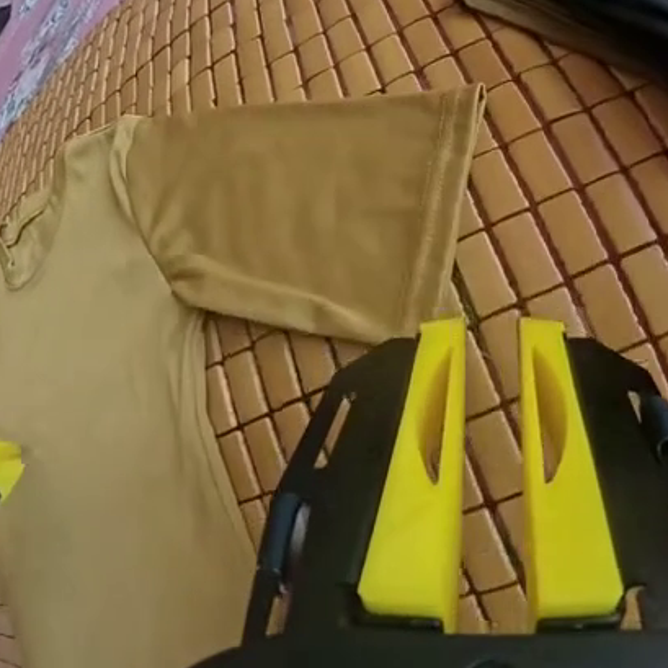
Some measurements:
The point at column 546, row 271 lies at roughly 17.7 centimetres from the camera.
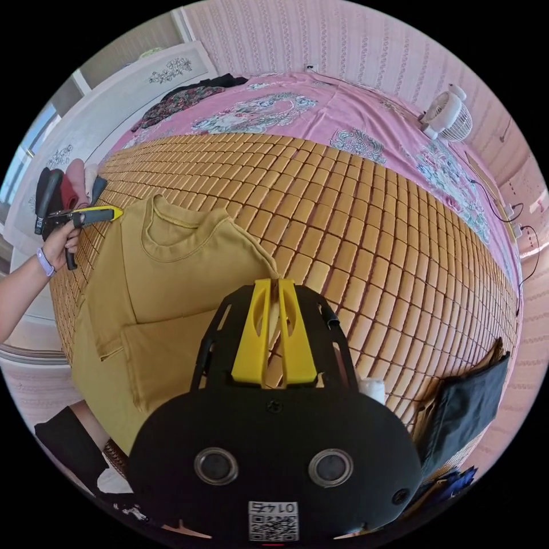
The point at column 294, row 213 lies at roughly 19.0 centimetres from the camera.
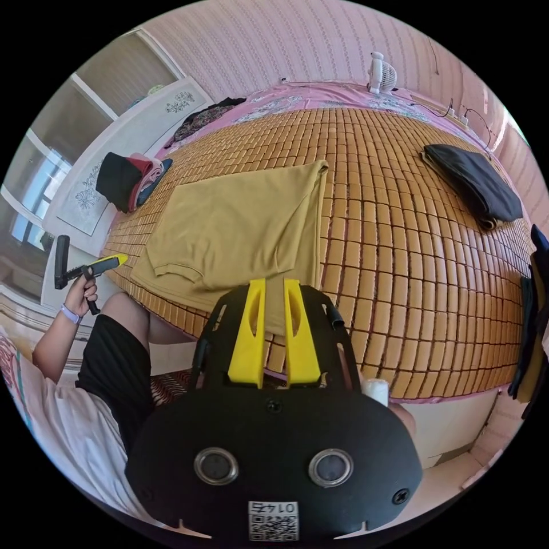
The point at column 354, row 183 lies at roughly 22.2 centimetres from the camera.
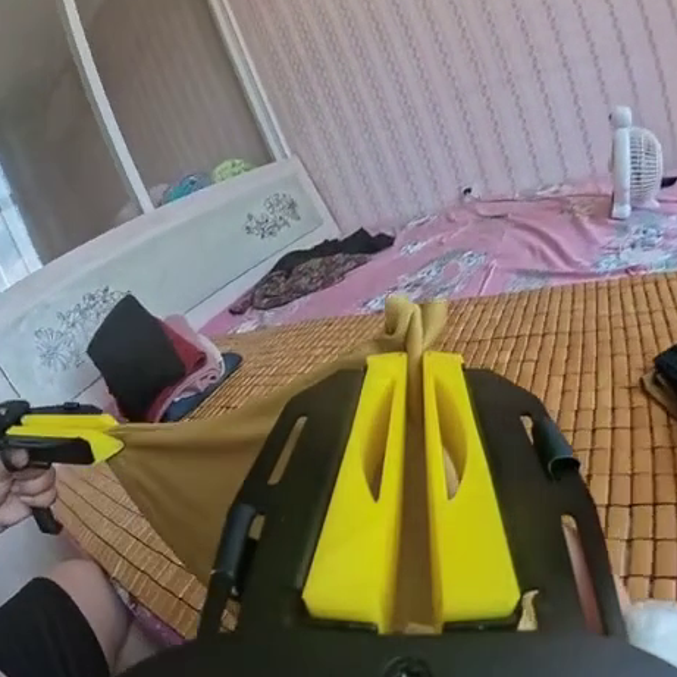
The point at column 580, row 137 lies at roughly 138.7 centimetres from the camera.
